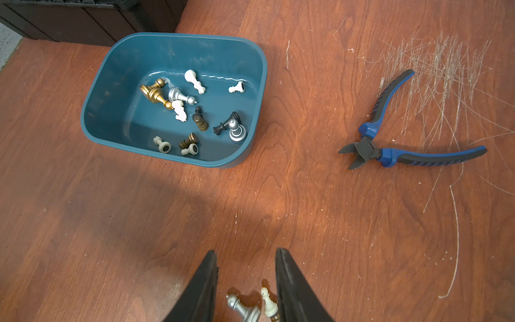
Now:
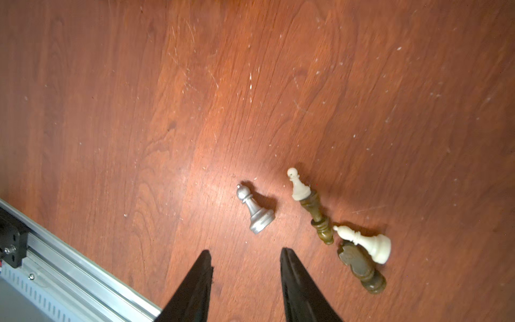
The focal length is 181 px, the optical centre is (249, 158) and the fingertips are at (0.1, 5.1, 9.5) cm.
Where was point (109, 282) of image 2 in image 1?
out of view
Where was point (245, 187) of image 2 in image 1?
[233, 295]
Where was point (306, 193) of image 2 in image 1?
[275, 310]
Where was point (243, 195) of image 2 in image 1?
[232, 303]
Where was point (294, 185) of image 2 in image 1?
[266, 302]
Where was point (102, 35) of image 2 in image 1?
[132, 173]
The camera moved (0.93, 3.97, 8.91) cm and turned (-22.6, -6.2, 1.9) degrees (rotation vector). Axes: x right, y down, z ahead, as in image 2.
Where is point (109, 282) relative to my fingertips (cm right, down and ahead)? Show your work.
Match in image 1: out of view, so can't triangulate
Depth by eye ≈ 24.2 cm
Right of the camera ≈ -18.9 cm
Down from the camera ≈ 15.5 cm
From the fingertips = (right, down, depth) − fingertips = (-18.9, 15.5, 24.2) − (0.1, 5.1, 9.5) = (-19.0, 10.4, 14.7) cm
If I closed now, would that point be between the fingertips? no
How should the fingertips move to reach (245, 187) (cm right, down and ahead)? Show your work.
Match in image 1: (233, 295)
Lens distortion: small, but non-square pixels can throw off triangulation
Depth by eye ≈ 16.8 cm
Right of the camera ≈ -0.4 cm
Down from the camera ≈ 2.5 cm
From the fingertips = (right, down, depth) − fingertips = (-0.4, 2.5, 16.8) − (0.1, 5.1, 9.5) = (-0.5, -2.6, 7.3) cm
If I closed now, would that point be between the fingertips? no
